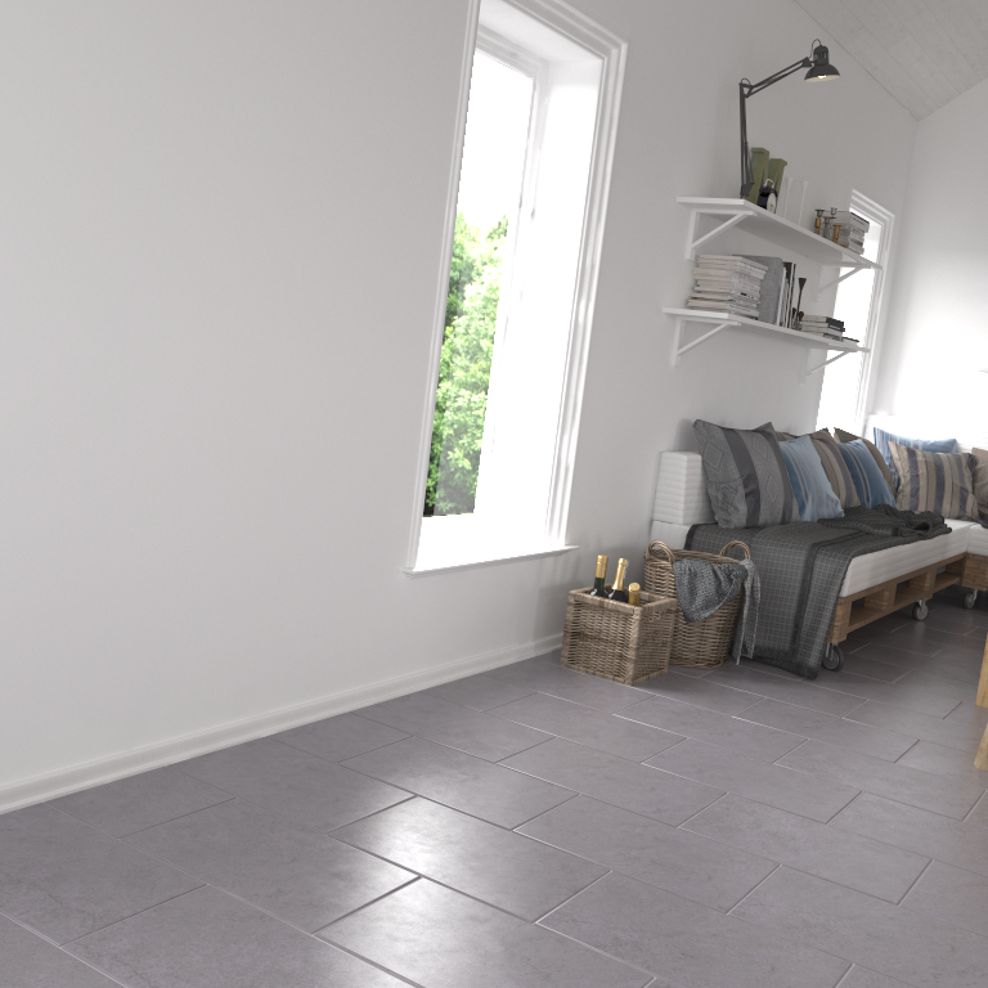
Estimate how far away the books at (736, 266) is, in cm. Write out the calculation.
Endpoints: (694, 260), (767, 270)
Actual size ≈ 29.3 cm
Size in the image = sqrt((767 - 694)^2 + (270 - 260)^2) = 74 px
Focal length ≈ 1140 px
Depth = focal length * actual size / size in the image = 1140 * 29.3 / 74 = 451.4 cm
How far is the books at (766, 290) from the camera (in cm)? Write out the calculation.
Endpoints: (757, 256), (775, 324)
Actual size ≈ 28.9 cm
Size in the image = sqrt((775 - 757)^2 + (324 - 256)^2) = 70 px
Depth = focal length * actual size / size in the image = 1140 * 28.9 / 70 = 470.7 cm
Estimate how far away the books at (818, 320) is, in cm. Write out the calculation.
Endpoints: (798, 317), (843, 324)
Actual size ≈ 21.6 cm
Size in the image = sqrt((843 - 798)^2 + (324 - 317)^2) = 46 px
Depth = focal length * actual size / size in the image = 1140 * 21.6 / 46 = 535.3 cm
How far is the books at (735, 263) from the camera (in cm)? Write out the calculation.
Endpoints: (694, 259), (767, 267)
Actual size ≈ 29.1 cm
Size in the image = sqrt((767 - 694)^2 + (267 - 259)^2) = 73 px
Depth = focal length * actual size / size in the image = 1140 * 29.1 / 73 = 454.4 cm
